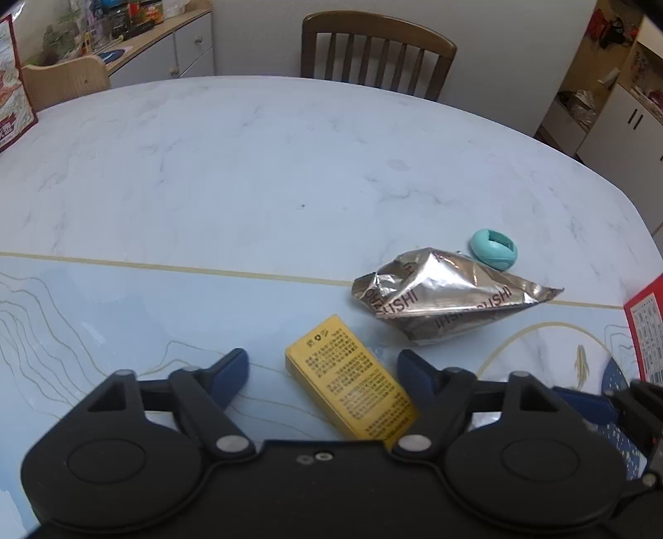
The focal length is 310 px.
**What's the distance from my viewpoint to the spot at <456, 294>? Answer in meters. Leave out the unit.**
0.135

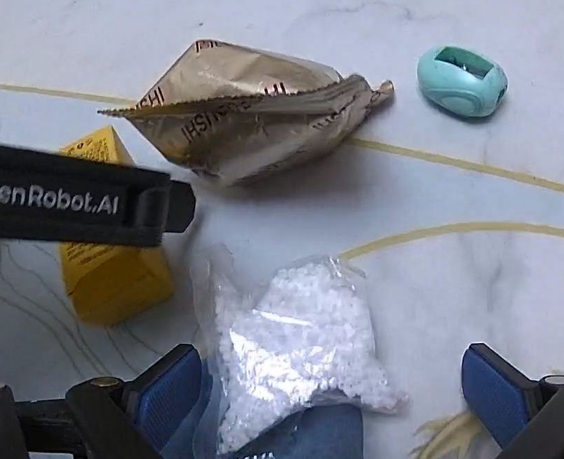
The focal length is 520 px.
**What's the distance from my viewpoint to the spot at <45, 252>? Answer in meters. Leave out the unit.**
0.217

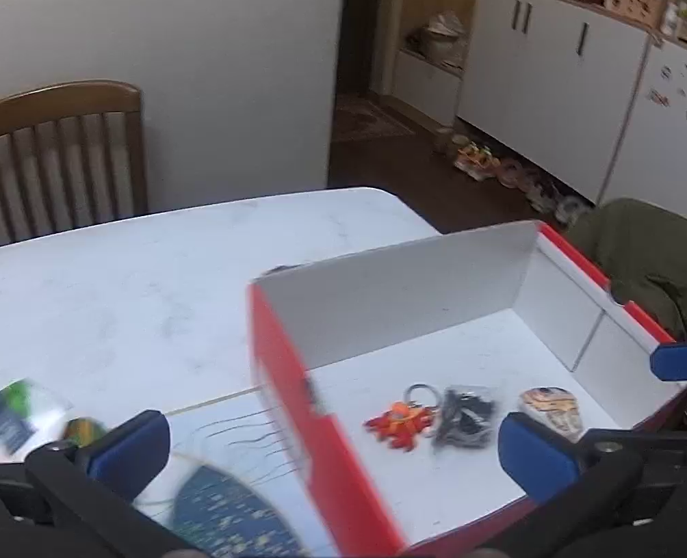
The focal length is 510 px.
**What's the distance from my viewpoint to the spot at <551, 390>? Answer in meters. Leave out the unit.**
0.396

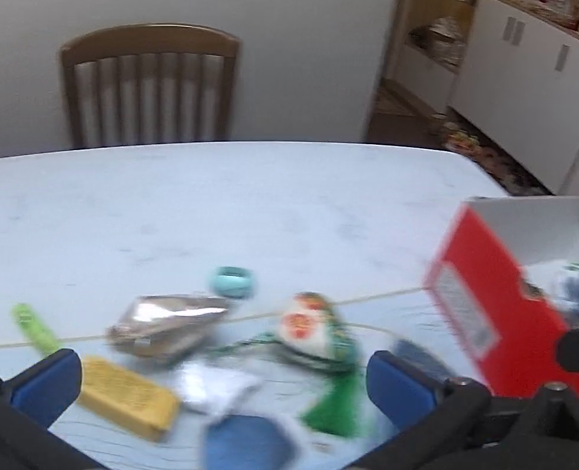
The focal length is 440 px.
**What's the distance from my viewpoint to the spot at <338, 462>? Answer in meters. Leave out the unit.**
0.293

